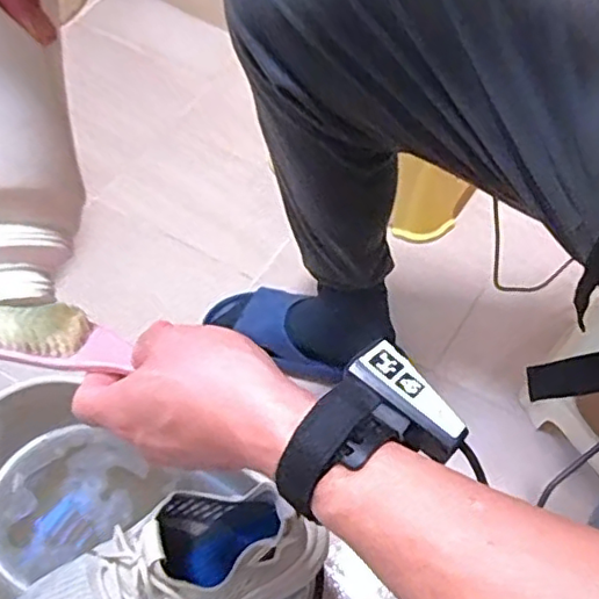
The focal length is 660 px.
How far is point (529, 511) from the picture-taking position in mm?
258

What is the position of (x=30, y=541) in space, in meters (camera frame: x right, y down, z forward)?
(-0.301, 0.280, 0.777)

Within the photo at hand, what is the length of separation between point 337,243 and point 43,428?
41.4 cm

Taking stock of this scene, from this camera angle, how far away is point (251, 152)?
1.16 meters

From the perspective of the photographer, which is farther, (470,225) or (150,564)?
(470,225)

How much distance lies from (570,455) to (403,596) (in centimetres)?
61.5

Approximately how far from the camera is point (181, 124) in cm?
121.4

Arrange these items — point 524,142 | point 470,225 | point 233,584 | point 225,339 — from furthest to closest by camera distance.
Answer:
point 470,225 → point 233,584 → point 524,142 → point 225,339

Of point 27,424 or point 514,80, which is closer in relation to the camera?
point 514,80

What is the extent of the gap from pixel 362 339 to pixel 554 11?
0.48 m

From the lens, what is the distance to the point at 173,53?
4.331ft

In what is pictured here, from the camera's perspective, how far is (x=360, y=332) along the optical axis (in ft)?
2.95

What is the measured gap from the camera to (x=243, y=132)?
1188mm

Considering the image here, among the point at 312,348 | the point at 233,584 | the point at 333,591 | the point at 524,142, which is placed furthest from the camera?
the point at 312,348

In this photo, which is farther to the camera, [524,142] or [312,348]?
[312,348]

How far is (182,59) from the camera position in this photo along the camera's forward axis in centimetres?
130.9

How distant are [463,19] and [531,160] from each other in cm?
11.5

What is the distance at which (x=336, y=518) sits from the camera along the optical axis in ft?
0.91

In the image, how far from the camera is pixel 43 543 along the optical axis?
745mm

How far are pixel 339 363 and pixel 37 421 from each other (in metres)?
0.37

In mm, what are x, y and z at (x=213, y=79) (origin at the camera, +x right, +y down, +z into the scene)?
(-135, -366, 1261)

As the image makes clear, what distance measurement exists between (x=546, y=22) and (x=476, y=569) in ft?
1.43

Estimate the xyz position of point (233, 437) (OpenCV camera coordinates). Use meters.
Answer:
(-0.029, 0.065, 0.312)
